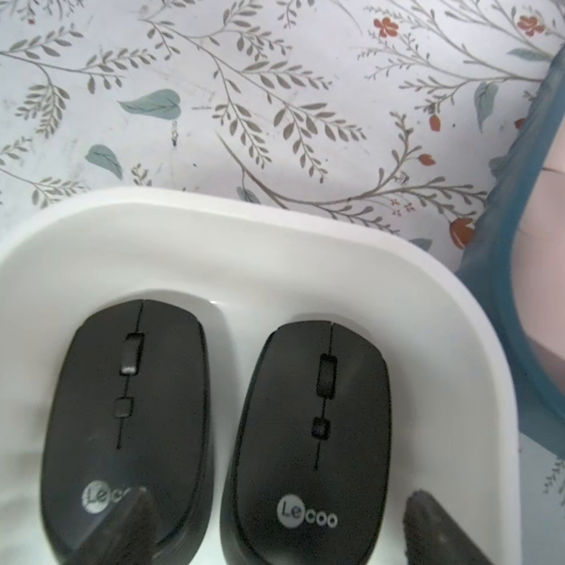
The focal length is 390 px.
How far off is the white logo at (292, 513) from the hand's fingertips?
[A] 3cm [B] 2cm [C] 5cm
C
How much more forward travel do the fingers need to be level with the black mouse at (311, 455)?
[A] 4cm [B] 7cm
A
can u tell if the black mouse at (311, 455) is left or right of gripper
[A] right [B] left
A
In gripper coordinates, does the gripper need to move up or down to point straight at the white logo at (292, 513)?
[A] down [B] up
A
